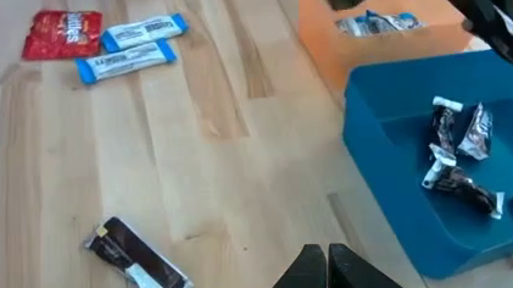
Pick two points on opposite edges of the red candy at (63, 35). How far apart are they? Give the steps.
True size ~ 7.1 cm
Opposite edges: (28, 35), (100, 35)
Apparent size = 100 - 28 = 72 px
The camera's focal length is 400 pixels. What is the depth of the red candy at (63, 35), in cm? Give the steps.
Depth = focal length * true size / apparent size = 400 * 7.1 / 72 = 39.4 cm
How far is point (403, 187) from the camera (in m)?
0.29
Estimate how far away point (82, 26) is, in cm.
43.0
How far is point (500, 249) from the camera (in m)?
0.27
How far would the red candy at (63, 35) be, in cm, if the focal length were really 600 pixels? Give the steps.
Depth = focal length * true size / apparent size = 600 * 7.1 / 72 = 59.2 cm
